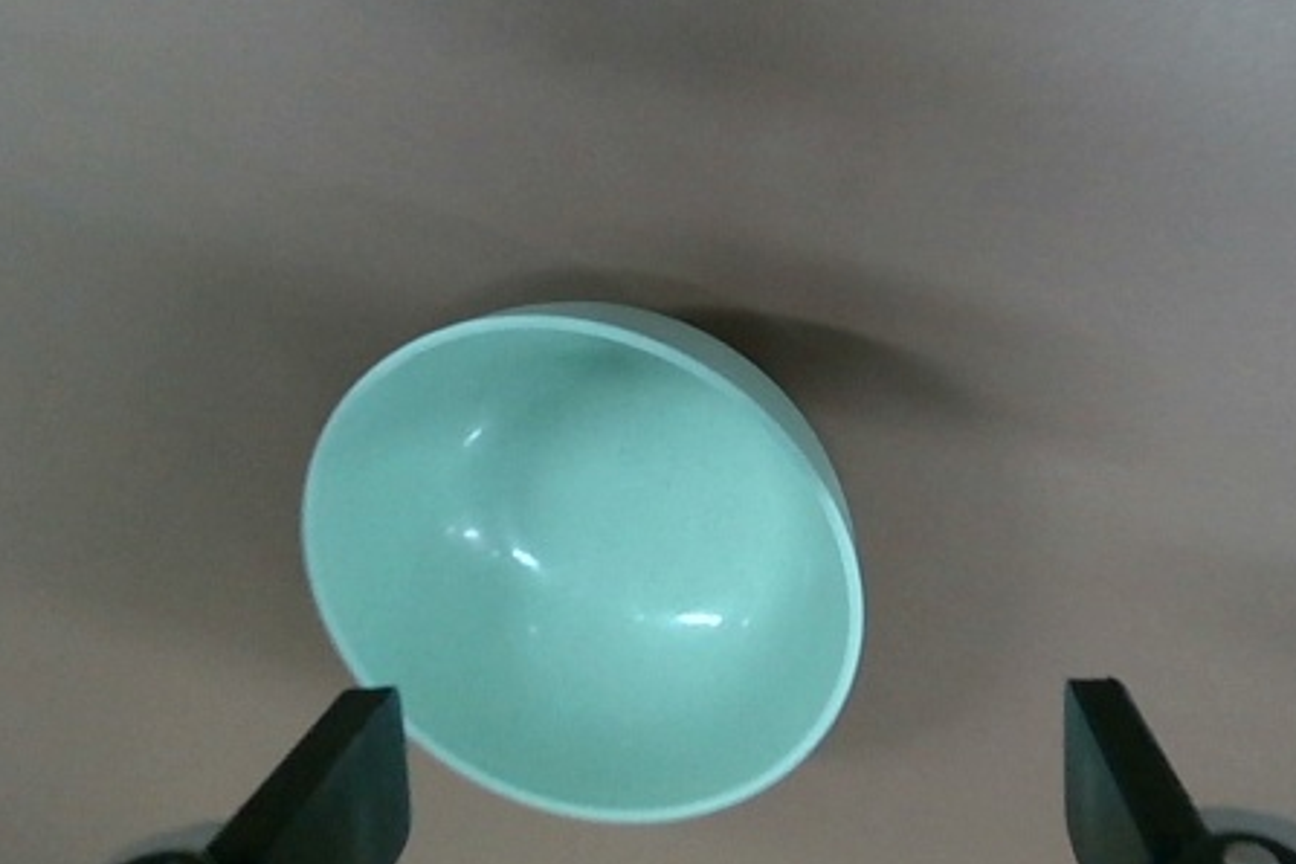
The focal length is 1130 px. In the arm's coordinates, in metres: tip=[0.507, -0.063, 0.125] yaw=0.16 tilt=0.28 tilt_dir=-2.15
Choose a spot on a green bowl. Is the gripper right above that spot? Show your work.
Green bowl: at (578, 523)
Spot straight below the gripper: (859, 367)
Offset right in the picture ≈ -0.077 m
Offset up in the picture ≈ -0.048 m
Picture right, in the arm's axes = (cos(yaw), sin(yaw)) = (cos(0.16), sin(0.16)) = (0.987, 0.159)
Picture up, in the arm's axes = (-sin(yaw), cos(yaw)) = (-0.159, 0.987)
Move = offset right * picture right + offset up * picture up = -0.077 * (0.987, 0.159) + (-0.048) * (-0.159, 0.987) = (-0.068, -0.060) m
New position = tip + move = (0.507, -0.063) + (-0.068, -0.060) = (0.439, -0.123) m
Distance to move = sqrt((-0.068)^2 + (-0.060)^2) = 0.091 m
Lined up (within 0.02 m)? 0.091 >= 0.02, so no
